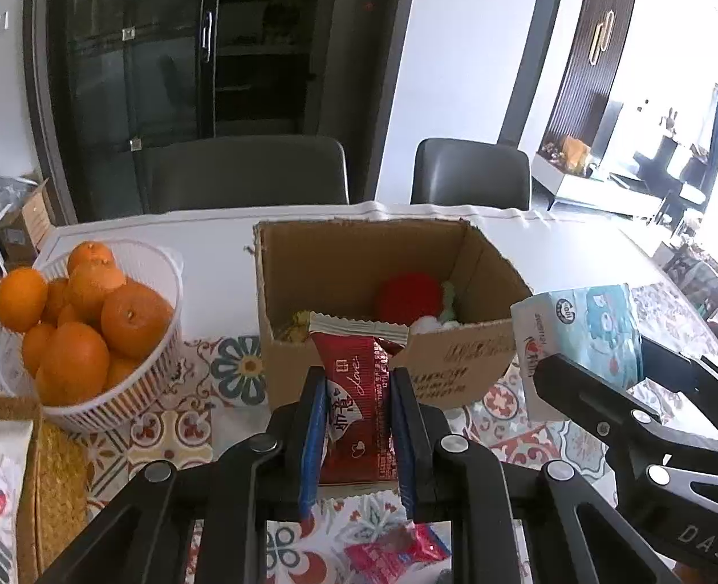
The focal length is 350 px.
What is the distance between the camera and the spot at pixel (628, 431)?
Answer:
7.4 cm
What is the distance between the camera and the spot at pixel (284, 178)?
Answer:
60.3 cm
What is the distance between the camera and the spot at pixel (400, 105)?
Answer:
130.5 cm
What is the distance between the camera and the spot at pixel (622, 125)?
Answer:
231.9 cm
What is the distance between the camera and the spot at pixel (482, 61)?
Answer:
121.5 cm
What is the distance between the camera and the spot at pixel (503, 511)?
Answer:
5.5 cm
